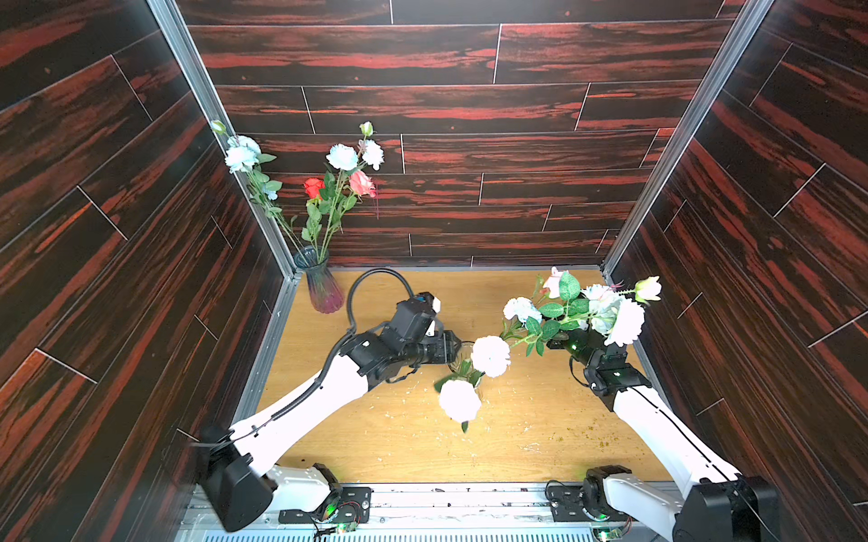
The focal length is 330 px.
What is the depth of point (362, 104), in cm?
81.0
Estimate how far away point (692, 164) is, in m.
0.86
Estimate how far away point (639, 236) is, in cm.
108.2
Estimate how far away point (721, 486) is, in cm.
41.7
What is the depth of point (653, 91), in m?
0.80
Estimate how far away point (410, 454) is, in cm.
82.7
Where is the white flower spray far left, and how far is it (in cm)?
(242, 153), 80.7 cm
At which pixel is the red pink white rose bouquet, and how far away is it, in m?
(346, 179), 0.858 m
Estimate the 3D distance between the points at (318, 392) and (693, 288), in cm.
92.1
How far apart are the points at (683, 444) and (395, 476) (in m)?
0.60
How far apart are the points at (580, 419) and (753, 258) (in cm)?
52.5
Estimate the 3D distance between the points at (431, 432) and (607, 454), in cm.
44.4
